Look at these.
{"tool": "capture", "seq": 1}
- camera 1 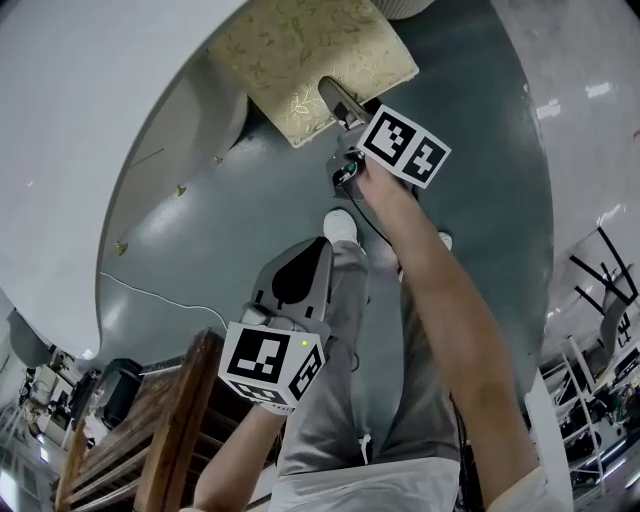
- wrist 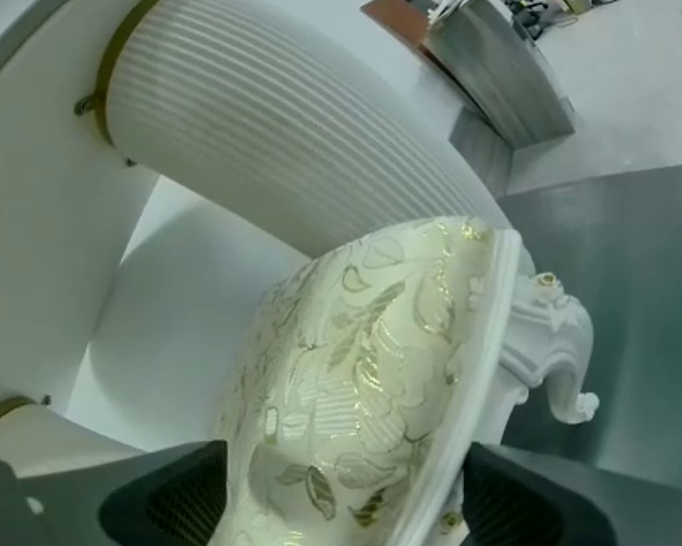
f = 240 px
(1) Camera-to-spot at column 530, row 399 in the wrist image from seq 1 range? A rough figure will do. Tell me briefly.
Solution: About 0.31 metres from the camera.
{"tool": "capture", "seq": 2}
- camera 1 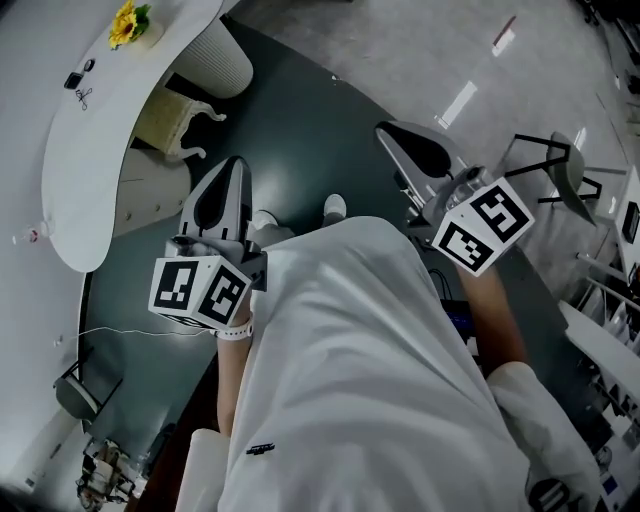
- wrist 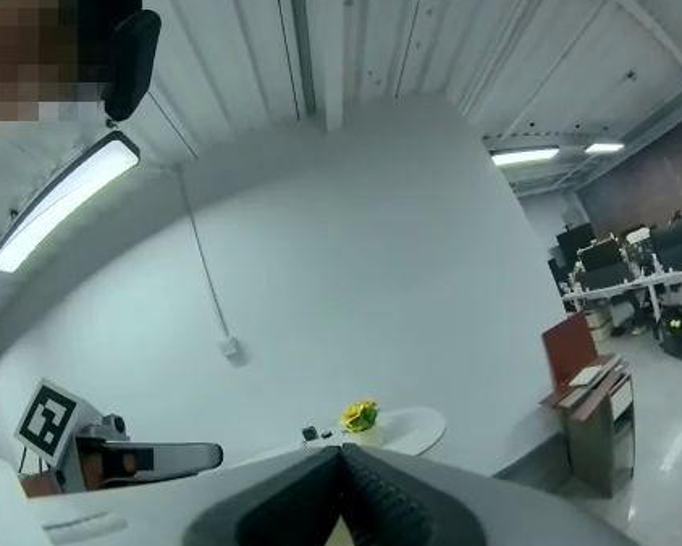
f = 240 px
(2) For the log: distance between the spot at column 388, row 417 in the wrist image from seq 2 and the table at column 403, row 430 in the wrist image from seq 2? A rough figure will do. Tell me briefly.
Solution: About 0.17 metres apart.
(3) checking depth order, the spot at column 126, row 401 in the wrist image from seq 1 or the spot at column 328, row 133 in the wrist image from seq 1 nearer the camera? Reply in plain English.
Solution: the spot at column 328, row 133 in the wrist image from seq 1
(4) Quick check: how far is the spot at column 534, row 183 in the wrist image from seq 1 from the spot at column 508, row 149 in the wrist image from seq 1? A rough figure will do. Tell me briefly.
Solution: ~0.32 metres
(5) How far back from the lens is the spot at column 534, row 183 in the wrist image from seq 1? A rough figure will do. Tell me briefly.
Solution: 0.91 metres or so.
